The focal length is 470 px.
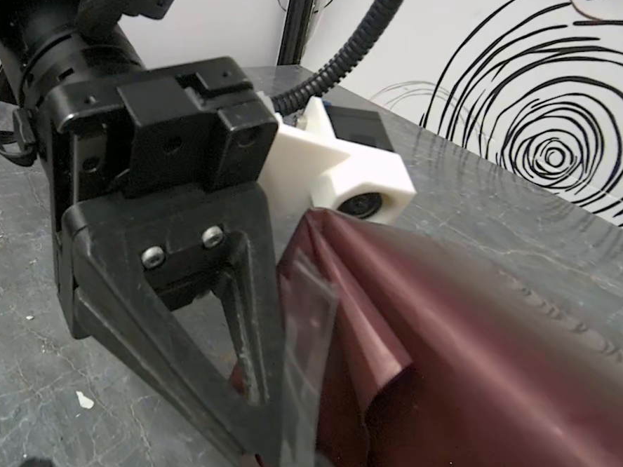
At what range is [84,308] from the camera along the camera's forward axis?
14.0 centimetres

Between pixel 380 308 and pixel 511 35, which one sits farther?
pixel 511 35

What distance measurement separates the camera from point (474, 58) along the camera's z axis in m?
0.672

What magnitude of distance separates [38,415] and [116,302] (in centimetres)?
12.6

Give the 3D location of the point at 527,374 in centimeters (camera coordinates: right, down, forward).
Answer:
(4.1, 2.7, 11.5)

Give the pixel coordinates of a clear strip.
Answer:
[304,364]

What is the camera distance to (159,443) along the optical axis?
21.5 cm

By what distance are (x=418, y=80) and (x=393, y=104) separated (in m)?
0.046

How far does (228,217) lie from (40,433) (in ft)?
0.462

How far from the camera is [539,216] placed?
1.734 ft

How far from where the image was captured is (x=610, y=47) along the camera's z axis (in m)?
0.577

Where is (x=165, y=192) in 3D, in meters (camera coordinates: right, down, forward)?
(-0.047, -0.012, 0.144)

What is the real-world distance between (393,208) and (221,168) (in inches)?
3.39

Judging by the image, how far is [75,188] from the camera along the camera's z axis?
13.1 cm

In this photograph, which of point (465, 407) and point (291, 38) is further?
point (291, 38)

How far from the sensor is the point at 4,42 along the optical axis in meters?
0.174

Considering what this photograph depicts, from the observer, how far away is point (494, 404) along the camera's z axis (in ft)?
0.372
